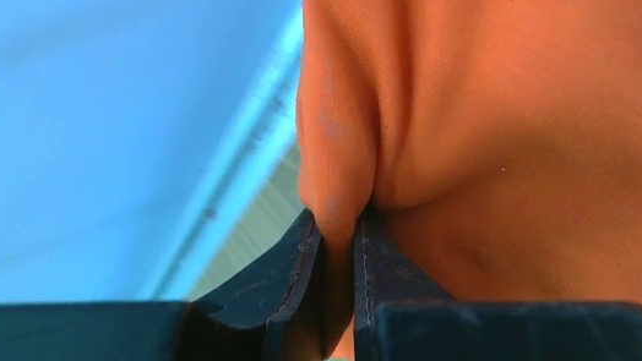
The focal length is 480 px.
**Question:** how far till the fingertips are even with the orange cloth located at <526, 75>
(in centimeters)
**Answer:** Looking down the gripper's axis, the fingertips are behind the orange cloth located at <526, 75> by 0.6 cm.

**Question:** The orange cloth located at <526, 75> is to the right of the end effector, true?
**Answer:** Yes

